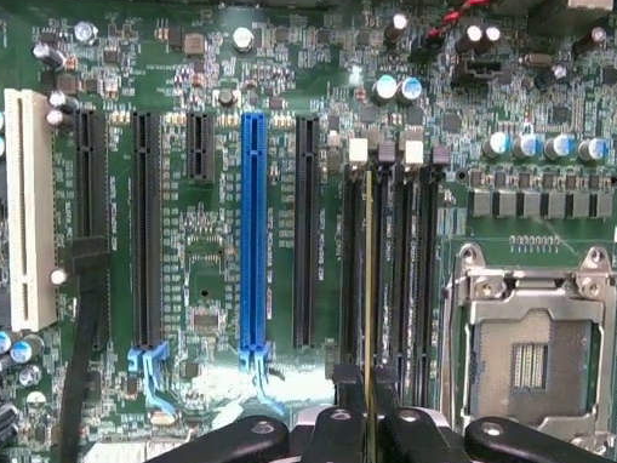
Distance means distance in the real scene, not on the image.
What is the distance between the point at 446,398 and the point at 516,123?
4.65 inches

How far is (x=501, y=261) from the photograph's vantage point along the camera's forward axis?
195mm

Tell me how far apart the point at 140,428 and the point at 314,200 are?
0.12 metres

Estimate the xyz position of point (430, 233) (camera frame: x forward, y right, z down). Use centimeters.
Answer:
(19.0, 4.9, 0.1)

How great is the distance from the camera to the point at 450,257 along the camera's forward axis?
19.4 cm

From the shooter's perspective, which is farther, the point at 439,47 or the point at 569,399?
the point at 569,399

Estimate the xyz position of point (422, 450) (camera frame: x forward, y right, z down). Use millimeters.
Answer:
(93, 23, 43)

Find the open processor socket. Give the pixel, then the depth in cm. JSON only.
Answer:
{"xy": [531, 356], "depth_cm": 19.6}

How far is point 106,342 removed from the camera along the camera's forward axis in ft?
0.63

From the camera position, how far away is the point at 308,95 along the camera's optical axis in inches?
7.41

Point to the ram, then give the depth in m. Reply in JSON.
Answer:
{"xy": [367, 278], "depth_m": 0.181}

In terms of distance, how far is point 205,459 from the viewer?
0.09 m

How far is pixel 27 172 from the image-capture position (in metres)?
0.17

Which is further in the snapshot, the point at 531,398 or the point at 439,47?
the point at 531,398

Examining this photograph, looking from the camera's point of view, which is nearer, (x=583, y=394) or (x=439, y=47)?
(x=439, y=47)

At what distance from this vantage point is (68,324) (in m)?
0.19

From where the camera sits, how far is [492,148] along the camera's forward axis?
0.605ft

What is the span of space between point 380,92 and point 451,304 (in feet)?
0.28

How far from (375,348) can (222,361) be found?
6.2 centimetres
